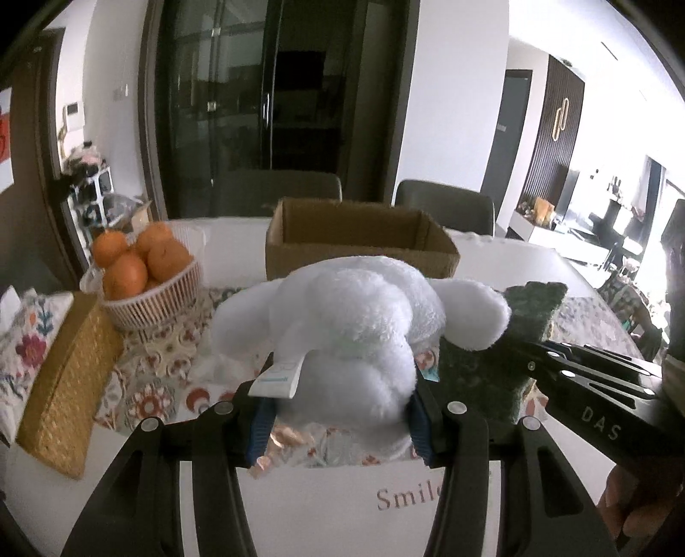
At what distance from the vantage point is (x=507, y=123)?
87.83 inches

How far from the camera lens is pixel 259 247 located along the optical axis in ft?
1.81

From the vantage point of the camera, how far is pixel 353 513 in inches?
7.72

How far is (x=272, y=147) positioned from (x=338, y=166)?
0.44 m

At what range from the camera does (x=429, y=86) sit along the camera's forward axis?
104.5cm

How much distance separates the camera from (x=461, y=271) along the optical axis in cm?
55.3

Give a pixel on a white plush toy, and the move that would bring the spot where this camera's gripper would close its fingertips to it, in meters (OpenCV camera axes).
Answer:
(343, 326), offset (0.001, -0.023, -0.040)

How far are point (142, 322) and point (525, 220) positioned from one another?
296.7 centimetres

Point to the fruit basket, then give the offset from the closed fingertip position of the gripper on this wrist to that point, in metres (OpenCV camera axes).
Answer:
[159,300], offset (-0.271, -0.021, 0.198)

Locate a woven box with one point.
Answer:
(64, 386)

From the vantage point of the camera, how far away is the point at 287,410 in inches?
3.48

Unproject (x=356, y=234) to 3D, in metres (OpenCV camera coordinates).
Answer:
(0.028, -0.094, 0.426)

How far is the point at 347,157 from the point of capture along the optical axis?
1521mm

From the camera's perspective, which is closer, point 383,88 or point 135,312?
point 135,312

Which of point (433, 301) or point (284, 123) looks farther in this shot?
point (284, 123)

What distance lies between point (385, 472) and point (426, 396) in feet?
0.72

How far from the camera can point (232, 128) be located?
4.031ft

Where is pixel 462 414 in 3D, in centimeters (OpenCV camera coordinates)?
(4.0, 4.0, 7.2)

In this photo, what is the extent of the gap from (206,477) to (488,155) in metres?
1.82

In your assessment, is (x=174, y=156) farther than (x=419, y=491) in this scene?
Yes
